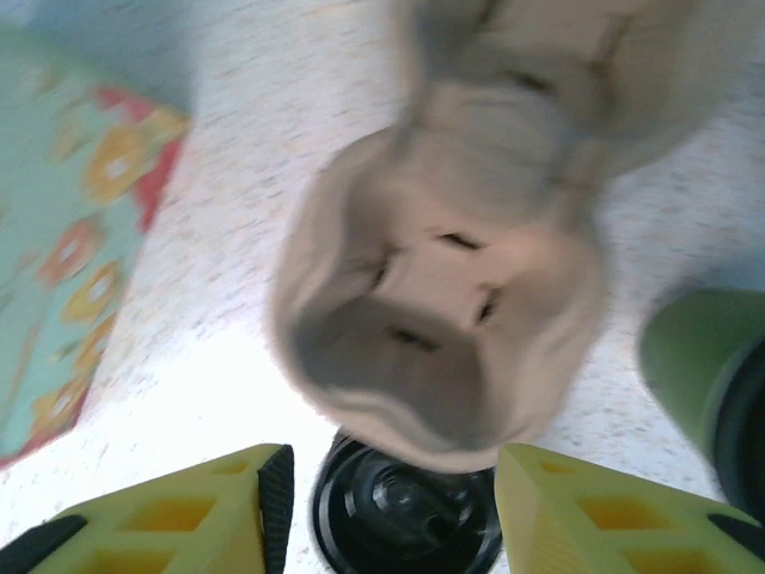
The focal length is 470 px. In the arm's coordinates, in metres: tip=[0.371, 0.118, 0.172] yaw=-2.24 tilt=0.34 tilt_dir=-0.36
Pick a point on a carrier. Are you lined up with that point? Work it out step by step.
Carrier: pixel (442, 275)
Going straight down, the gripper lands at: (416, 338)
Gap right in the image: about 0.010 m
Gap up in the image: about 0.027 m
Image right, in the arm's axes = (cos(yaw), sin(yaw)) = (cos(-2.24), sin(-2.24)) = (-0.620, -0.784)
Image up, in the arm's axes = (-sin(yaw), cos(yaw)) = (0.784, -0.620)
Move = gap right * image right + gap up * image up = 0.010 * (-0.620, -0.784) + 0.027 * (0.784, -0.620) = (0.015, -0.025) m
Target = tip + move = (0.371, 0.118) + (0.015, -0.025) = (0.386, 0.093) m
Length of the move = sqrt(0.015^2 + (-0.025)^2) = 0.029 m
Lined up (within 0.02 m)? 0.029 >= 0.02, so no
